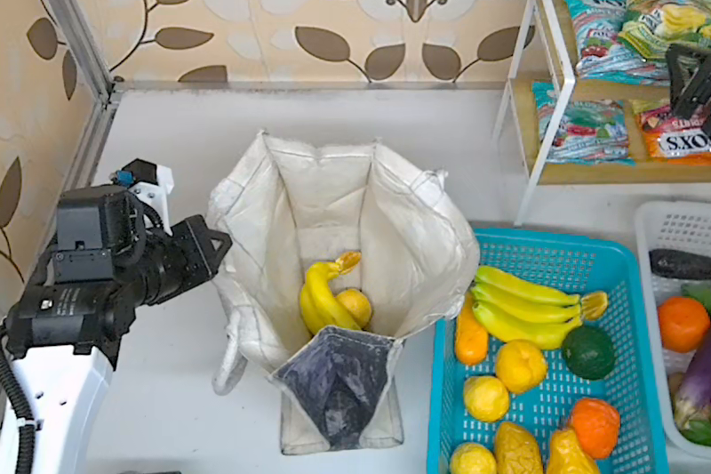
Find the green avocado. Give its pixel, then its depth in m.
(587, 349), 0.844 m
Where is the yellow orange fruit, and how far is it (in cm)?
(521, 364), 84.1 cm
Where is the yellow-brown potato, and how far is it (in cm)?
(518, 453), 78.0 cm
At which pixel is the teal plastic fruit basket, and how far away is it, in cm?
(543, 399), 86.9 cm
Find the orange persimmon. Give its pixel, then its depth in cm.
(596, 421), 78.4 cm
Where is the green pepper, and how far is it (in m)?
(710, 430), 0.777 m
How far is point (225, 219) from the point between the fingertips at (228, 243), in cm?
3.0
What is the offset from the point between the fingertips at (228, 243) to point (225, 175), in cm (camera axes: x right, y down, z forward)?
-0.4, -7.9, 0.0
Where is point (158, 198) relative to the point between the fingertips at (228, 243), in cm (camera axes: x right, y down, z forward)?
-5.8, -5.7, -7.4
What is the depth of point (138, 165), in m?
0.692
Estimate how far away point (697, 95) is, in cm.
56.8
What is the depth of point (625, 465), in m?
0.781
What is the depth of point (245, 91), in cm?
123.3
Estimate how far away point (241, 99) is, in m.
1.220
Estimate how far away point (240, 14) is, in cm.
113.7
